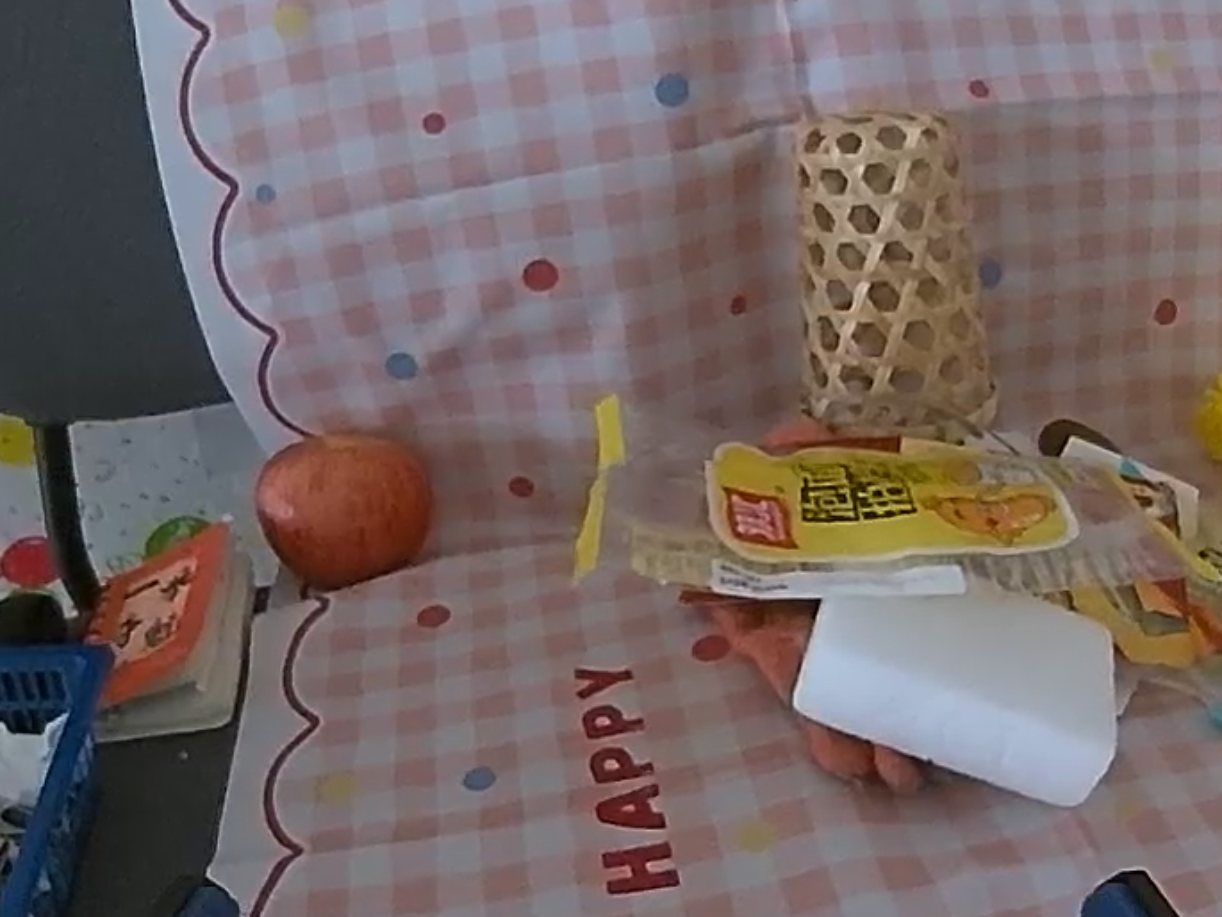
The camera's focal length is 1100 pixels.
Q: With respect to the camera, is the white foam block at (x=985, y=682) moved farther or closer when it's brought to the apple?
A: Farther.
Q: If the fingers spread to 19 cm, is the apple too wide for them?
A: No.
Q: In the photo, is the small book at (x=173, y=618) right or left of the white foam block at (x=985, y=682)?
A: Left.
